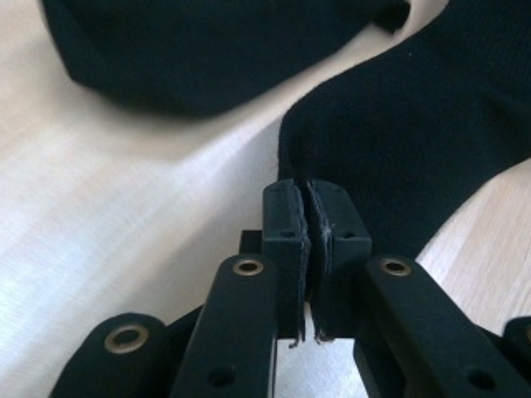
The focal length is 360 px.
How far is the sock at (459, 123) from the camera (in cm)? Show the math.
Actual span ≈ 8.3 cm
Edges: (398, 47), (498, 171)
Span in the image = √((498 - 398)² + (171 - 47)²) = 159 px
Depth = focal length · actual span / span in the image = 360 · 8.3 / 159 = 18.8 cm
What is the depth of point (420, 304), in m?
0.064
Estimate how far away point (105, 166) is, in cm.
13.9
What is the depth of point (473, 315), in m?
0.143
